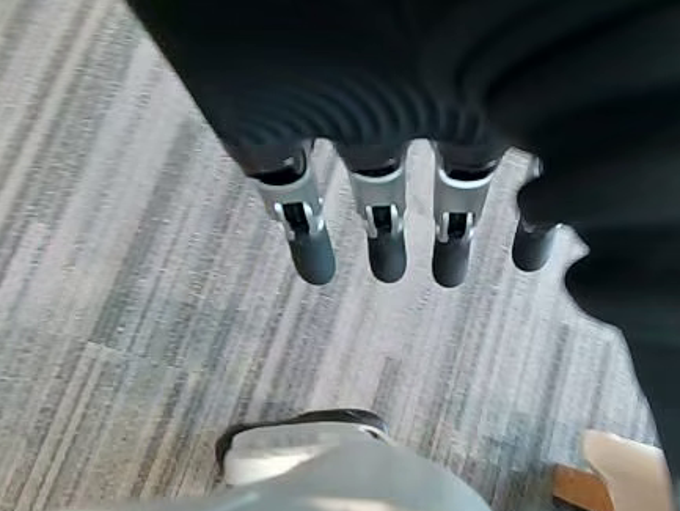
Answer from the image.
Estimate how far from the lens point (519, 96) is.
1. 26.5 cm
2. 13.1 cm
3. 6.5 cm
3
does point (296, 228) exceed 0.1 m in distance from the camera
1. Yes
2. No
1
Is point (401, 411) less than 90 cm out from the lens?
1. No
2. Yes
2
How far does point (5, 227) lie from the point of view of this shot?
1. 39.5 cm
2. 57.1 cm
2
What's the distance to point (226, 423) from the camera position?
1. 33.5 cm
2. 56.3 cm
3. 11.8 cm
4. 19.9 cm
2
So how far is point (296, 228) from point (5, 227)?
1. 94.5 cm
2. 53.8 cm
2
